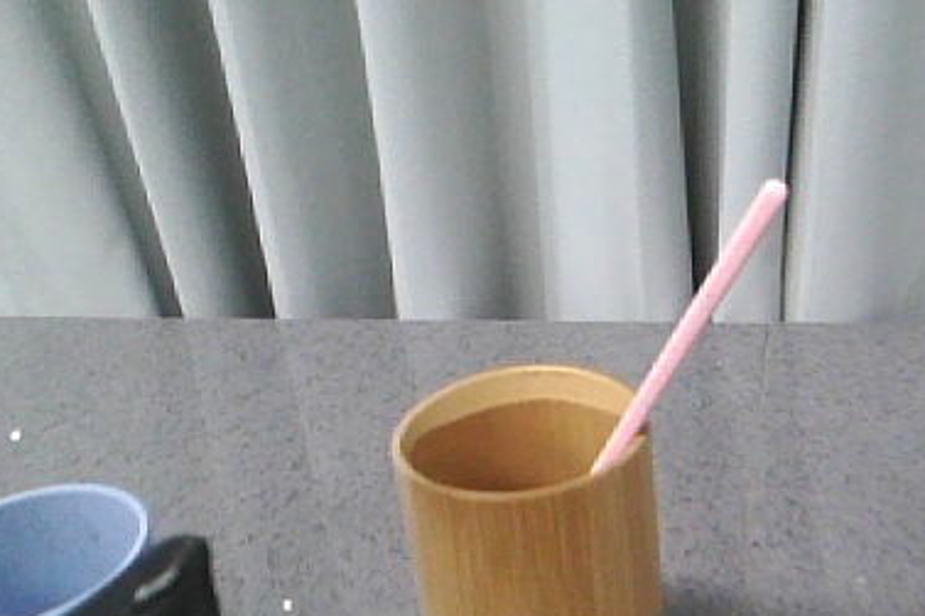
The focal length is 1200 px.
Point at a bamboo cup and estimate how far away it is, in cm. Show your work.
Pixel: (541, 570)
Endpoints: (426, 613), (659, 567)
Size in the image = sqrt((659 - 426)^2 + (613 - 567)^2) = 237 px
Actual size ≈ 7.5 cm
Distance = focal length * actual size / size in the image = 1200 * 7.5 / 237 = 38.0 cm
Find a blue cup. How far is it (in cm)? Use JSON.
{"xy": [28, 558], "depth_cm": 41.4}
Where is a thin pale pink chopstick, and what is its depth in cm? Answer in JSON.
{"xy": [774, 192], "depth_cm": 33.2}
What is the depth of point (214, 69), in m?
0.743
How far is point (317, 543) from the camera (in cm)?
55.0
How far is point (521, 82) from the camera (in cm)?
71.2
